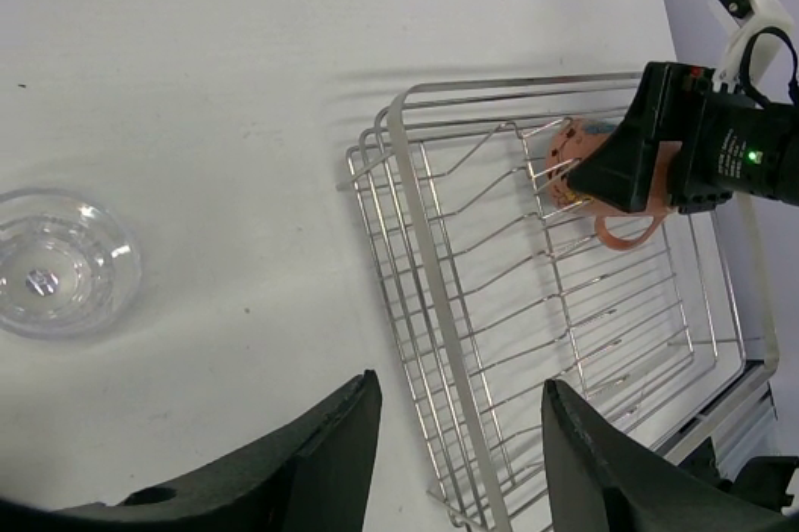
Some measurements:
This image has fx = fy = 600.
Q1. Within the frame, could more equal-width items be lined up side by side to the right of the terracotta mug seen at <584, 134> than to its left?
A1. no

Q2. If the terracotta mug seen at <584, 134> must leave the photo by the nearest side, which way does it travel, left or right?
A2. right

